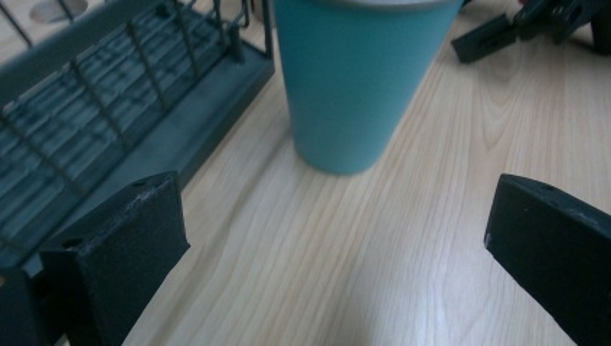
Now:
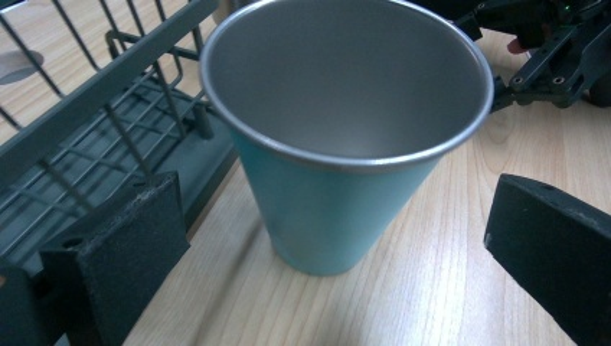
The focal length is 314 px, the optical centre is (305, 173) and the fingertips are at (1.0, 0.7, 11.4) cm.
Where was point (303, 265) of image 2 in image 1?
[323, 164]
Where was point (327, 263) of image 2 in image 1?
[346, 162]
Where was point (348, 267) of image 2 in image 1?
[363, 167]
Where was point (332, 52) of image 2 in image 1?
out of view
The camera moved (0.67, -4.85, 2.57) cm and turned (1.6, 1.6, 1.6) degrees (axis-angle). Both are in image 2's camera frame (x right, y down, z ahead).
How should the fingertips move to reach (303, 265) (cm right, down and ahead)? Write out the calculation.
In image 1: (323, 164)
Lens distortion: small
With the camera's turn undone = (323, 164) rotated by (-1.6, -1.6, -1.6) degrees = (314, 172)
Disparity in y = 172 - 265 = -93 px
Pixels from centre = 172 - 173 = -1 px
Depth = (focal length * move down - pixels from centre * move ahead) / disparity = (314 * (-4.85) - (-1) * 2.57) / (-93) = (-1522.9 - (-2.57)) / (-93) = -1520.33 / (-93) = 16.3 cm
Right of the camera = (x - centre x) * depth / focal length = (303 - 305) * 16.3 / 314 = -0.1 cm
Down from the camera = (y - centre y) * depth / focal length = (265 - 173) * 16.3 / 314 = 4.8 cm
Offset = (right, down, depth) - fingertips = (-0.1, 4.8, 16.3) - (1.0, 0.7, 11.4) = (-1.1, 4.1, 4.9) cm
If I closed now, would that point be between the fingertips? no
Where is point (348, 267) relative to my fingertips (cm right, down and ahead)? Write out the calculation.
In image 1: (363, 167)
Lens distortion: small
With the camera's turn undone = (363, 167) rotated by (-1.6, -1.6, -1.6) degrees = (354, 174)
Disparity in y = 174 - 267 = -93 px
Pixels from centre = 174 - 173 = 1 px
Depth = (focal length * move down - pixels from centre * move ahead) / disparity = (314 * (-4.85) - 1 * 2.57) / (-93) = (-1522.9 - 2.57) / (-93) = -1525.47 / (-93) = 16.4 cm
Right of the camera = (x - centre x) * depth / focal length = (348 - 305) * 16.4 / 314 = 2.2 cm
Down from the camera = (y - centre y) * depth / focal length = (267 - 173) * 16.4 / 314 = 4.9 cm
Offset = (right, down, depth) - fingertips = (2.2, 4.9, 16.4) - (1.0, 0.7, 11.4) = (1.2, 4.2, 5.0) cm
If I closed now, would that point be between the fingertips? no
